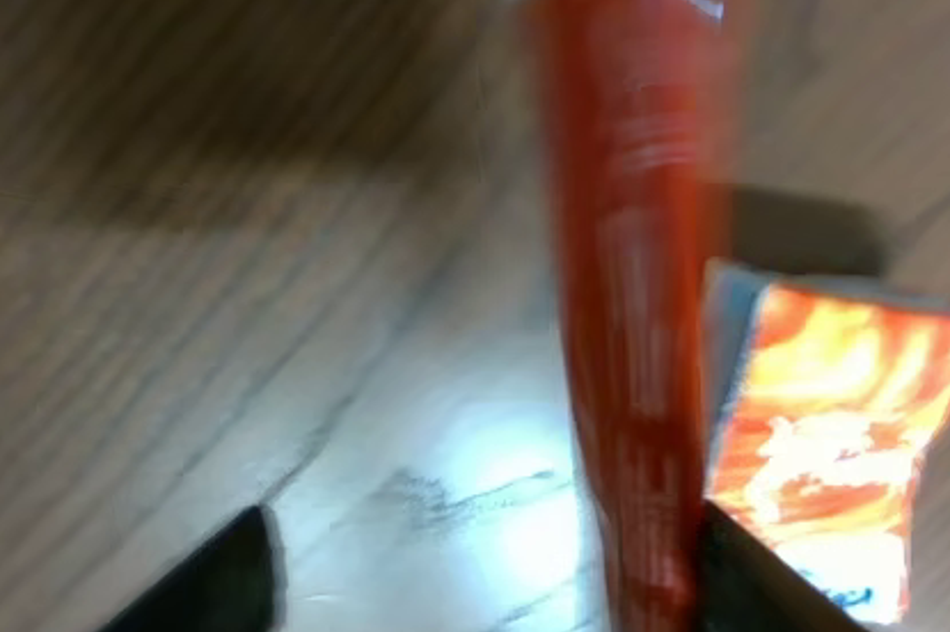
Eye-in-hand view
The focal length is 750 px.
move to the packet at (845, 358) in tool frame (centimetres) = right: 7, up: 0, forward: 5
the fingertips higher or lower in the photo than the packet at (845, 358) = lower
